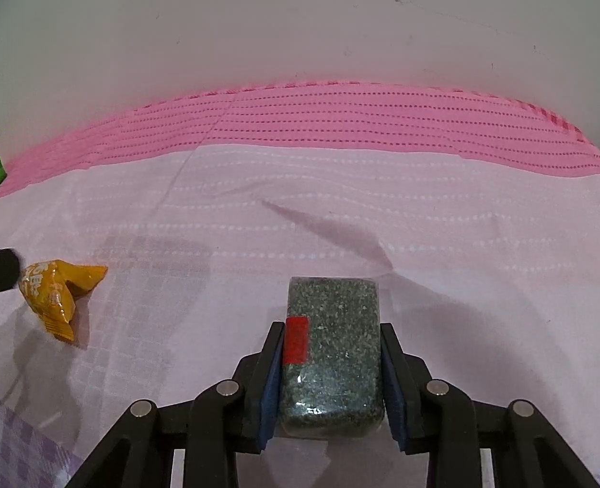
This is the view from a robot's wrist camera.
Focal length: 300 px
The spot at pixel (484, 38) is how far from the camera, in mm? 246 mm.
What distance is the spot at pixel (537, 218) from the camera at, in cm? 16.4 cm.
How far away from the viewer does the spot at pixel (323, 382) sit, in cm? 8.8 cm.
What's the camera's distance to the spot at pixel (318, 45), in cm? 29.4 cm.
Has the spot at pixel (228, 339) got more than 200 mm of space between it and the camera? Nope.
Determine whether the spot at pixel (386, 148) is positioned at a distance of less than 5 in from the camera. Nope.
